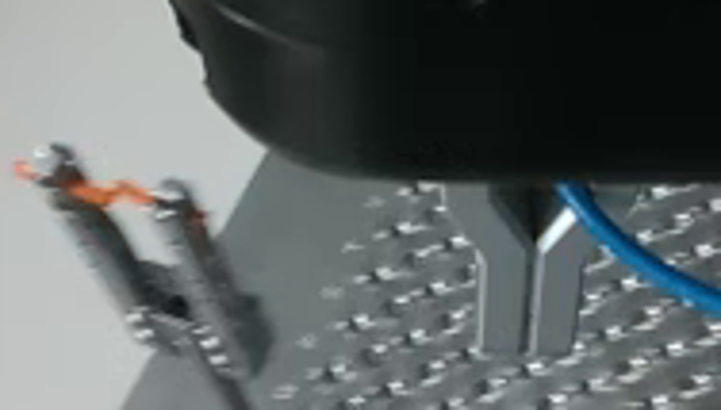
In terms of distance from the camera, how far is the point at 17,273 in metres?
1.22

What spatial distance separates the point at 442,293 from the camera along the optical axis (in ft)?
1.27

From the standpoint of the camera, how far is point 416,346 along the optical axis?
375 millimetres

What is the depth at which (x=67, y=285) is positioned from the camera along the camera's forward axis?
1.21m

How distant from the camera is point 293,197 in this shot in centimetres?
42.2

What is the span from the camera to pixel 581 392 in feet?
1.17

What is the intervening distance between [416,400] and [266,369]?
0.169 feet

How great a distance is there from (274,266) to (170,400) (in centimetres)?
5.9

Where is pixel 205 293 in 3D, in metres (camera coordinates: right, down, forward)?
(-0.031, 0.018, 0.234)

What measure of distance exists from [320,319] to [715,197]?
0.14 meters

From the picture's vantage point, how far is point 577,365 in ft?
1.19

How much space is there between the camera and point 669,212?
1.284ft

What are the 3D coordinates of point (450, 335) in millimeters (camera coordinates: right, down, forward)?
(29, 42, 376)

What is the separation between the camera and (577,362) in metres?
0.36

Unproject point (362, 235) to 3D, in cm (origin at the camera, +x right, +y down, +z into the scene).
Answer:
(0.1, 1.1, 40.6)
